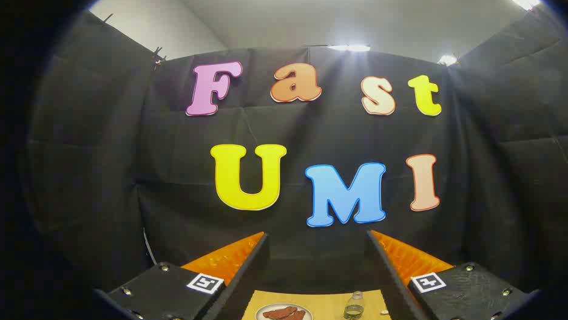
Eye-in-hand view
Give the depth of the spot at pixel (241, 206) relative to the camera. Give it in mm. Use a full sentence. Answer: The spot at pixel (241, 206) lies at roughly 764 millimeters from the camera.
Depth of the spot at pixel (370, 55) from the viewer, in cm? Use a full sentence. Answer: The estimated depth of the spot at pixel (370, 55) from the camera is 83.1 centimeters.
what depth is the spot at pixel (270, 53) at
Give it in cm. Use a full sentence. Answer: The camera sees the spot at pixel (270, 53) at a depth of 87.7 centimeters.
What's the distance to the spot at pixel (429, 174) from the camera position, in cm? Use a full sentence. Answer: The range from the camera to the spot at pixel (429, 174) is 71.9 centimeters.
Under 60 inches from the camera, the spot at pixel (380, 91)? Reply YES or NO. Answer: YES
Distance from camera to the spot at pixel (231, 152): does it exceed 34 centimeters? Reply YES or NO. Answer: YES
